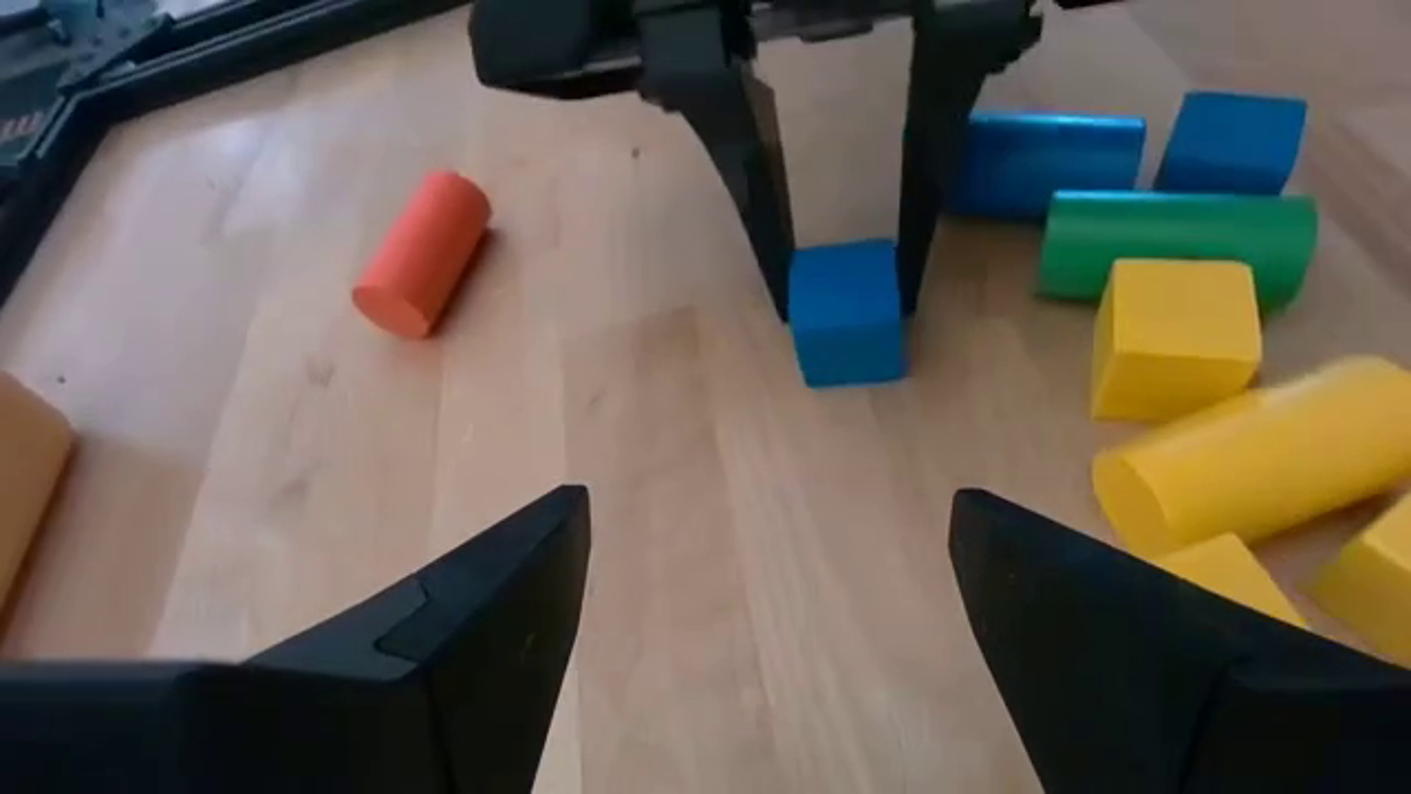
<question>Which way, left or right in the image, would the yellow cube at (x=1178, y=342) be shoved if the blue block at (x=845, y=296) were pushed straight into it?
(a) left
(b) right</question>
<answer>b</answer>
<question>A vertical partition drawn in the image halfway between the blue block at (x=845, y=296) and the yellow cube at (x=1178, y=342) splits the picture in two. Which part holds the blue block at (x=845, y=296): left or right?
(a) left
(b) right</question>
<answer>a</answer>
